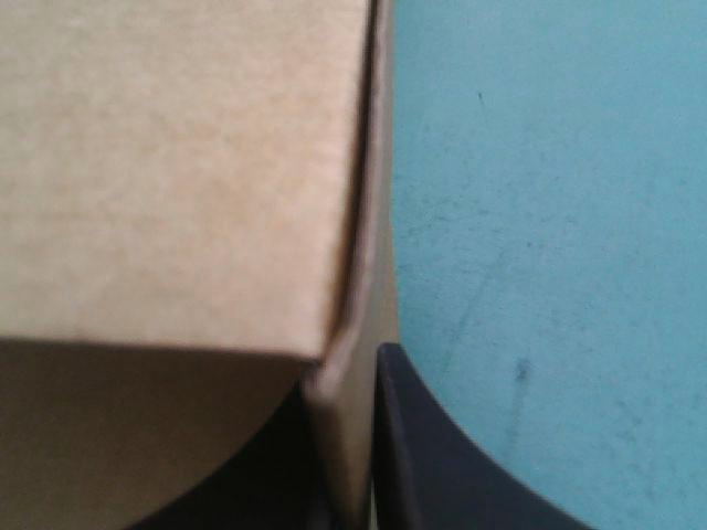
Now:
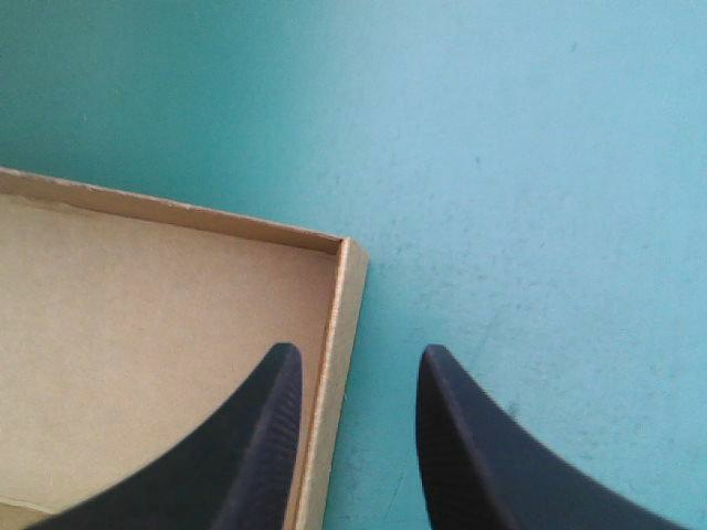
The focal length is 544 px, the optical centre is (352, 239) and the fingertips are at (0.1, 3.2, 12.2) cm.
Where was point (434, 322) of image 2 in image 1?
[425, 260]
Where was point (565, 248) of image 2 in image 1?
[584, 182]
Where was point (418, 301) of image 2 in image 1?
[406, 236]
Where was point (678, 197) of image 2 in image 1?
out of view
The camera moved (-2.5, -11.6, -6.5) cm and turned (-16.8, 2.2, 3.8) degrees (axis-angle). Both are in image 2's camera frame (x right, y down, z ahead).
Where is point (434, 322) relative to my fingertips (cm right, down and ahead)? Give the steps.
Match in image 1: (425, 260)
Lens distortion: small
With the camera's turn undone = (425, 260) rotated by (16.8, -2.2, -3.8) degrees = (402, 93)
Shift in y = 93 − 322 = -229 px
Pixels from centre = 93 − 239 = -146 px
Depth = (focal length × move down − pixels from centre × move ahead) / shift = (544 × (-11.6) − (-146) × (-6.5)) / (-229) = (-6310.4 − 949) / (-229) = -7259.4 / (-229) = 31.7 cm
Right of the camera = (x − centre x) × depth / focal length = (434 − 352) × 31.7 / 544 = 4.8 cm
Down from the camera = (y − centre y) × depth / focal length = (322 − 239) × 31.7 / 544 = 4.8 cm
Offset = (right, down, depth) − fingertips = (4.8, 4.8, 31.7) − (0.1, 3.2, 12.2) = (4.7, 1.6, 19.5) cm
Is that point where the fingertips would close? no
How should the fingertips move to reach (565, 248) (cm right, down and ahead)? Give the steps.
Match in image 1: (584, 182)
Lens distortion: small
With the camera's turn undone = (584, 182) rotated by (16.8, -2.2, -3.8) degrees = (567, -3)
Shift in y = -3 − 248 = -251 px
Pixels from centre = -3 − 239 = -242 px
Depth = (focal length × move down − pixels from centre × move ahead) / shift = (544 × (-11.6) − (-242) × (-6.5)) / (-251) = (-6310.4 − 1573) / (-251) = -7883.4 / (-251) = 31.4 cm
Right of the camera = (x − centre x) × depth / focal length = (565 − 352) × 31.4 / 544 = 12.3 cm
Down from the camera = (y − centre y) × depth / focal length = (248 − 239) × 31.4 / 544 = 0.5 cm
Offset = (right, down, depth) − fingertips = (12.3, 0.5, 31.4) − (0.1, 3.2, 12.2) = (12.2, -2.7, 19.2) cm
Is that point where the fingertips would close? no
